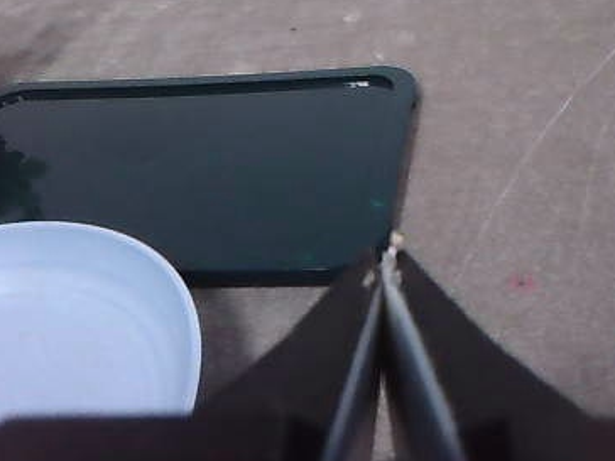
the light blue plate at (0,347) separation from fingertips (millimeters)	239
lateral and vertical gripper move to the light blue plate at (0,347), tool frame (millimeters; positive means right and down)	[-150, 118]
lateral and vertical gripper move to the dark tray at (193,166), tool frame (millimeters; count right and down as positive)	[-95, 85]
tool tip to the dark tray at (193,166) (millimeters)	273
